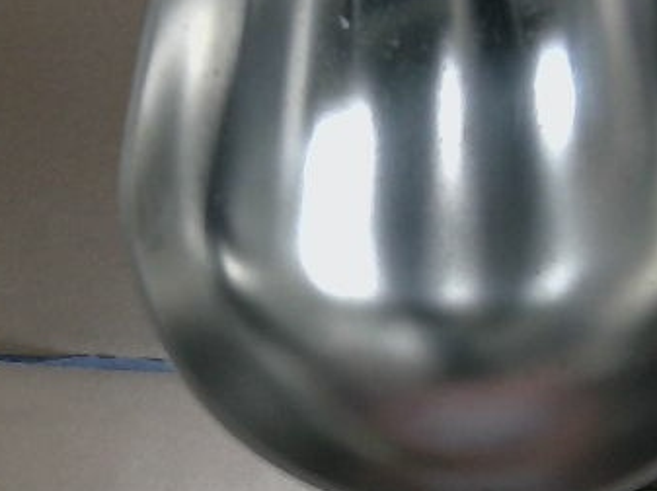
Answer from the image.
What's the range from the camera to the surface at <178, 104>, in mm? A rough figure will do.
=> About 106 mm
What's the range from the camera to the surface at <307, 269>, in mm? A rough figure will do.
=> About 92 mm
What's the range from the camera to the surface at <86, 316>, in mm? A rough figure will do.
=> About 417 mm
What's the range from the camera to the surface at <425, 59>, in mm? A rough figure will do.
=> About 91 mm
